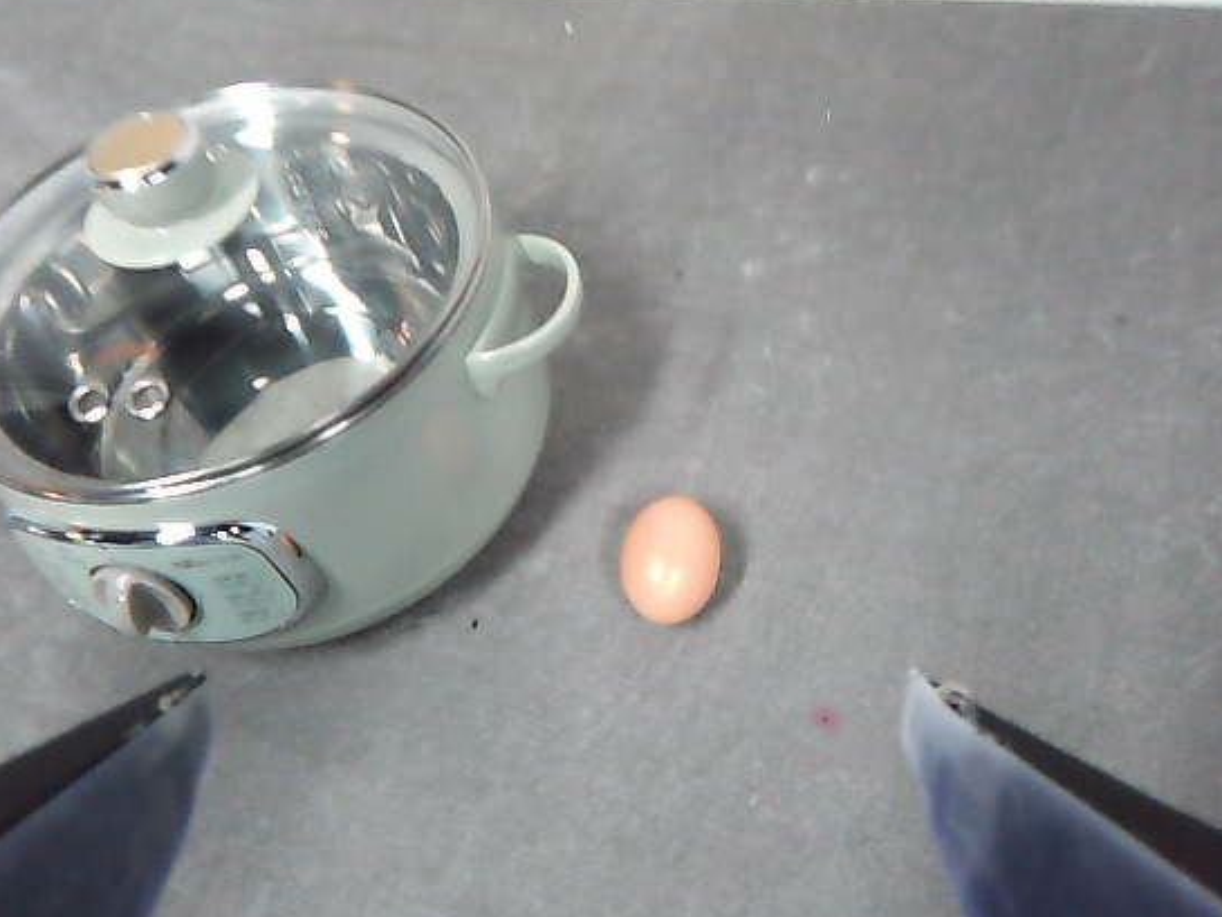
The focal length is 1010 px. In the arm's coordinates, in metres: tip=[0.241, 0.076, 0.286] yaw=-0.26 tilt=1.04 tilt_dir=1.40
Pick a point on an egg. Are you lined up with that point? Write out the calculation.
Egg: pixel (671, 557)
Where the gripper would land if lowered vertically: below the picture
Error right in the picture: about 0.007 m
Error up in the picture: about 0.181 m
Picture right, in the arm's axes = (cos(yaw), sin(yaw)) = (cos(-0.26), sin(-0.26)) = (0.966, -0.257)
Picture up, in the arm's axes = (-sin(yaw), cos(yaw)) = (0.257, 0.966)
Move = error right * picture right + error up * picture up = 0.007 * (0.966, -0.257) + 0.181 * (0.257, 0.966) = (0.053, 0.173) m
Goal = tip + move = (0.241, 0.076) + (0.053, 0.173) = (0.294, 0.249) m
Distance to move = sqrt(0.053^2 + 0.173^2) = 0.181 m
Lined up (within 0.02 m)? 0.181 >= 0.02, so no
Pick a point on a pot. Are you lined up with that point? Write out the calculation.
Pot: pixel (272, 487)
Where the gripper would land if lowered vertically: below the picture
Error right in the picture: about -0.131 m
Error up in the picture: about 0.164 m
Picture right, in the arm's axes = (cos(yaw), sin(yaw)) = (cos(-0.26), sin(-0.26)) = (0.966, -0.257)
Picture up, in the arm's axes = (-sin(yaw), cos(yaw)) = (0.257, 0.966)
Move = error right * picture right + error up * picture up = -0.131 * (0.966, -0.257) + 0.164 * (0.257, 0.966) = (-0.084, 0.192) m
Goal = tip + move = (0.241, 0.076) + (-0.084, 0.192) = (0.157, 0.268) m
Distance to move = sqrt((-0.084)^2 + 0.192^2) = 0.210 m
Lined up (within 0.02 m)? 0.210 >= 0.02, so no
